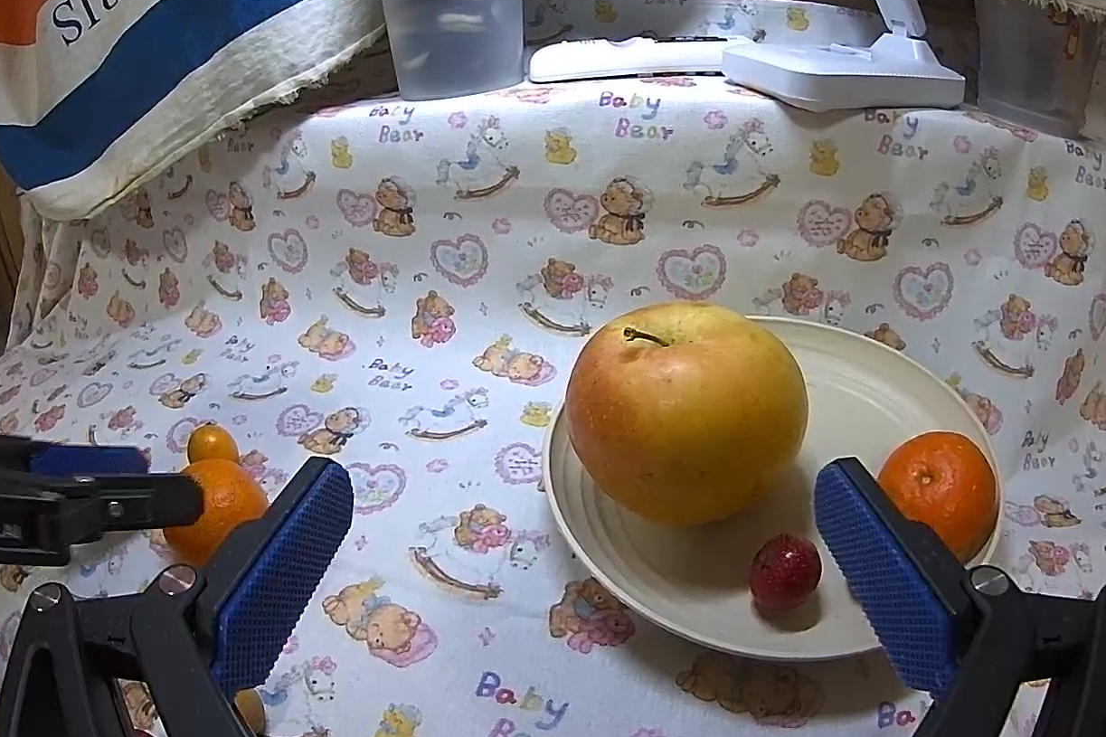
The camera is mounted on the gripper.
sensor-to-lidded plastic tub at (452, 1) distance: 10.3 inches
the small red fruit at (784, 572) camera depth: 6.2 inches
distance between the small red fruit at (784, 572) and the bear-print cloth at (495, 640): 3.9 inches
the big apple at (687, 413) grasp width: 3.2 inches
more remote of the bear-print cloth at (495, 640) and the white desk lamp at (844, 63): the white desk lamp
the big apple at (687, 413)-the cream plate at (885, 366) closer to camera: the big apple
